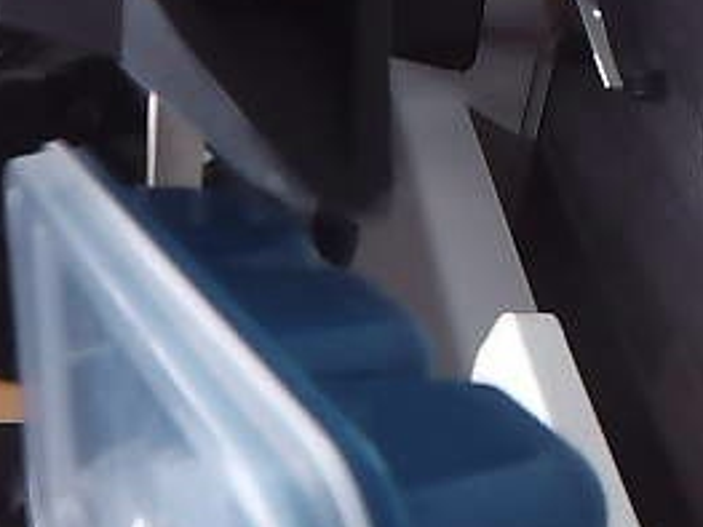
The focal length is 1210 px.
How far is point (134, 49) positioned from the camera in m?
0.17

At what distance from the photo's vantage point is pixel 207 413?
0.380 ft

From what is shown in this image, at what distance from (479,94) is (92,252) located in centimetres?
280.2

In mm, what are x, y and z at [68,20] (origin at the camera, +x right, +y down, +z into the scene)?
(-42, -36, 184)

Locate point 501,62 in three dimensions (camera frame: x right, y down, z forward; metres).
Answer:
(0.356, -0.478, 2.860)

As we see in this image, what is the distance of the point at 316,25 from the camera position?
190 mm

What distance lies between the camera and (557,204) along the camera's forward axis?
266.9 cm

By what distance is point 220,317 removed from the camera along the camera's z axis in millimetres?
126

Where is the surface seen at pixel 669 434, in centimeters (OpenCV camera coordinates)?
(55.6, 30.0, 209.7)

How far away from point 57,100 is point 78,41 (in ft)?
0.16

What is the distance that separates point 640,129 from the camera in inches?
86.31

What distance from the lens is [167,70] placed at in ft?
0.55

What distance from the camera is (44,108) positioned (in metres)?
0.23

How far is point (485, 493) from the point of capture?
0.12 metres
